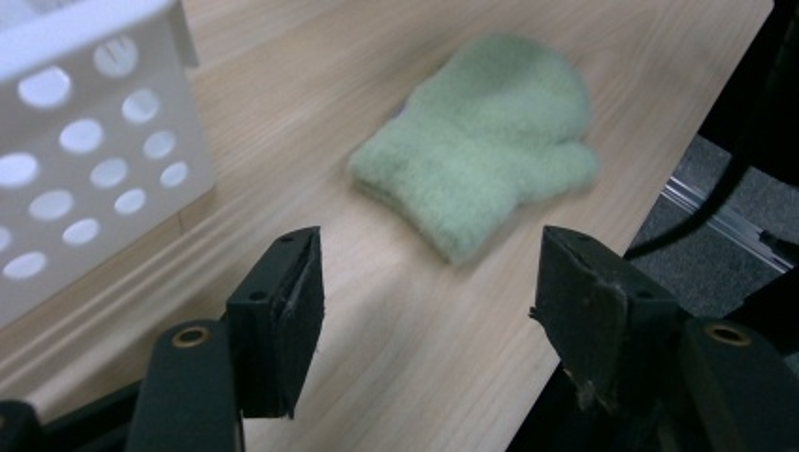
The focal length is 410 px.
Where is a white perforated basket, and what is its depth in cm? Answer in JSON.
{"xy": [106, 161], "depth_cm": 10.5}
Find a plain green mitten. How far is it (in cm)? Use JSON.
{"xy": [477, 151], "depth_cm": 16.7}
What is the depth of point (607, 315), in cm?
7.2
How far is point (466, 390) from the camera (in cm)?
13.4
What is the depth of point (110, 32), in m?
0.07
